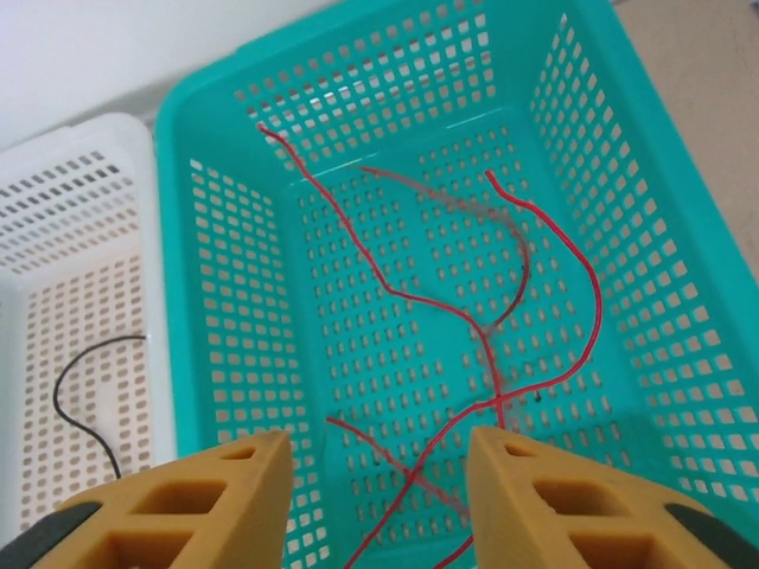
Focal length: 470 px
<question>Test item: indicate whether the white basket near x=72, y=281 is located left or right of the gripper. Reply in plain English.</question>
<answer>left</answer>
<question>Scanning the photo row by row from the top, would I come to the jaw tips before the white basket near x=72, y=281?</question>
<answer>No.</answer>
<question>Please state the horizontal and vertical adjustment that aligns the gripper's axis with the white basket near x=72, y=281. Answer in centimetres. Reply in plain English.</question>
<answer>Shift 27.3cm left and 11.2cm down.</answer>
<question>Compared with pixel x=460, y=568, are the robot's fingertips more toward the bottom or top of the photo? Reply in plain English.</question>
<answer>The robot's fingertips are closer to the top edge than pixel x=460, y=568.</answer>
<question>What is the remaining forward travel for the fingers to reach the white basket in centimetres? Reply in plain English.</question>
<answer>Approx. 29.4cm.</answer>
